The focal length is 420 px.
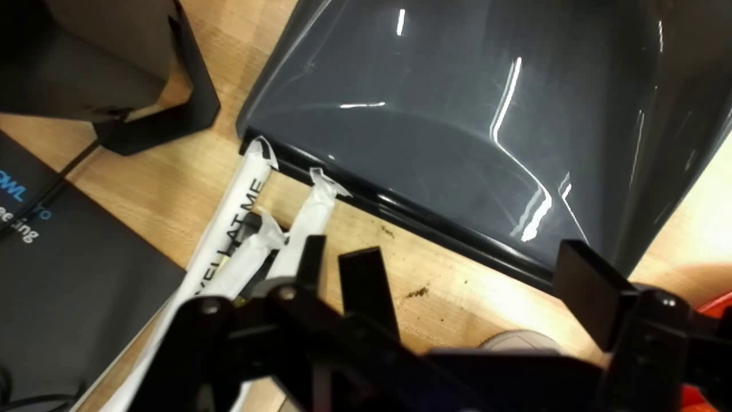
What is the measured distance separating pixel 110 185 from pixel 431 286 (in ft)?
0.606

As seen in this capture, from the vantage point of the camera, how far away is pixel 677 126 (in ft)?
0.750

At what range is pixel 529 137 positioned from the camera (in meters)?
0.242

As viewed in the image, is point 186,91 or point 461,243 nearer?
point 186,91

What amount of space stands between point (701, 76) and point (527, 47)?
0.289ft

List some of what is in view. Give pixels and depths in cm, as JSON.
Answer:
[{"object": "white strip", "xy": [228, 220], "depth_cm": 21.5}, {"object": "dustpan", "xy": [429, 126], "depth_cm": 23.5}]

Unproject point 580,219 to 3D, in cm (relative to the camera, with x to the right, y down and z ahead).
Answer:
(12.6, 0.8, 24.7)

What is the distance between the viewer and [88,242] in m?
0.215

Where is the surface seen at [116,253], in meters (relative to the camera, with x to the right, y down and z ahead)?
(-0.129, 0.024, 0.217)

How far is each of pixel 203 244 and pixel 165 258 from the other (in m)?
0.025

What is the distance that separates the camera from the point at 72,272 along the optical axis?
0.686ft

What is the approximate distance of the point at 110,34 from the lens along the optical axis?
125 mm

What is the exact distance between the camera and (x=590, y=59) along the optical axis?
247 mm

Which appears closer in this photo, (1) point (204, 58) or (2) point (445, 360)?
(2) point (445, 360)

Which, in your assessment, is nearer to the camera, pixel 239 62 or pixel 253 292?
pixel 253 292

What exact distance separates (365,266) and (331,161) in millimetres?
93

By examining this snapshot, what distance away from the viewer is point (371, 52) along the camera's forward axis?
0.229 metres

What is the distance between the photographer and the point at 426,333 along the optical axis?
24.5 centimetres
